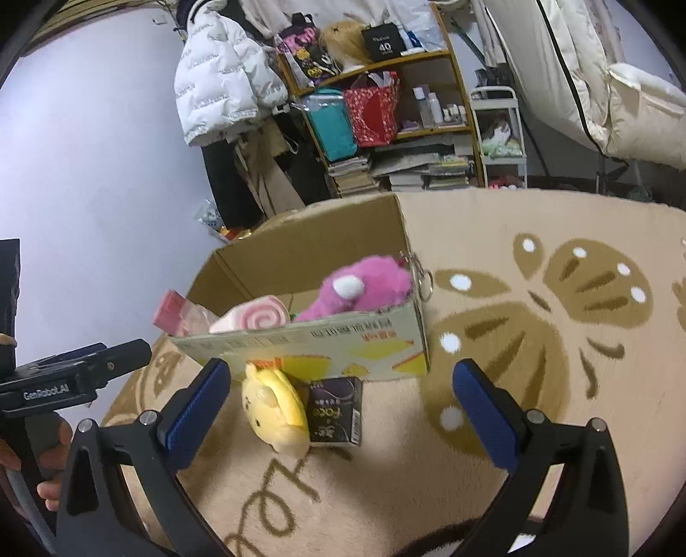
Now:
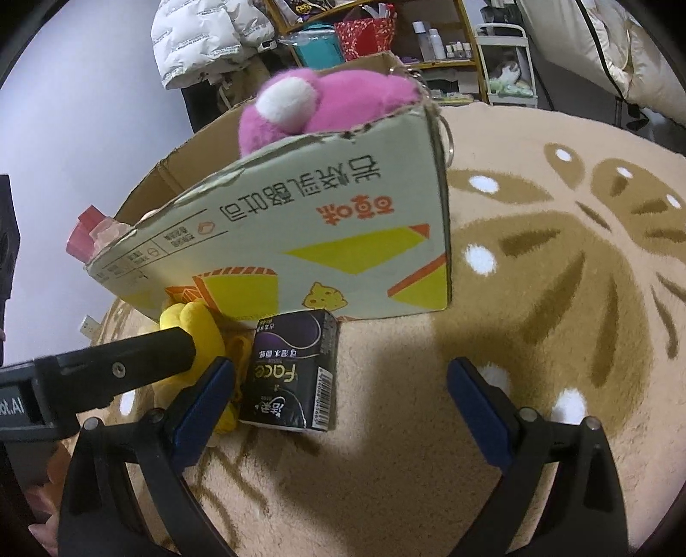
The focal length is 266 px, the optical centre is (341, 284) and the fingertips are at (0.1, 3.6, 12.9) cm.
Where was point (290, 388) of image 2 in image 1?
[337, 421]
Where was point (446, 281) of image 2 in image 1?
[425, 361]
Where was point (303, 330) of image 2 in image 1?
[342, 388]
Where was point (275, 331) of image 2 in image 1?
[324, 388]
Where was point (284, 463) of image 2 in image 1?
[329, 467]
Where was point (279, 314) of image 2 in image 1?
[326, 378]
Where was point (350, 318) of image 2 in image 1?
[369, 380]
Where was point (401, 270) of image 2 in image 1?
[399, 358]
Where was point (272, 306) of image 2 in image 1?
[324, 374]
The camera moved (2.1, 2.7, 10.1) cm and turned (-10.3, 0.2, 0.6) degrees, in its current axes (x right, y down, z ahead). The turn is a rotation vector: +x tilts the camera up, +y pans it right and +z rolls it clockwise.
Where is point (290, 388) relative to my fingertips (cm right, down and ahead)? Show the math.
Same point in image 1: (337, 421)
Lens distortion: small
With the camera's turn undone = (337, 421) rotated by (10.3, -0.2, -0.6) degrees = (337, 365)
Disparity in x = 337 - 290 = 47 px
Pixels from centre = 337 - 341 = -4 px
Depth = (focal length * move right - pixels from centre * move ahead) / disparity = (266 * 2.1 - (-4) * 10.1) / 47 = (558.6 - (-40.4)) / 47 = 599 / 47 = 12.7 cm
Right of the camera ~ -2.6 cm
Down from the camera ~ 5.3 cm
From the fingertips = (right, down, depth) - fingertips = (-2.6, 5.3, 12.7) - (0.1, 3.6, 12.9) = (-2.7, 1.7, -0.2) cm
Would the fingertips close on that exact spot? maybe
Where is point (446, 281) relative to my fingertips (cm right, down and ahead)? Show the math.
Same point in image 1: (425, 361)
Lens distortion: too large to triangulate
Depth ~ 11.8 cm
Right of the camera ~ 4.9 cm
Down from the camera ~ -0.2 cm
From the fingertips = (right, down, depth) - fingertips = (4.9, -0.2, 11.8) - (0.1, 3.6, 12.9) = (4.8, -3.8, -1.1) cm
Would the fingertips close on that exact spot? no
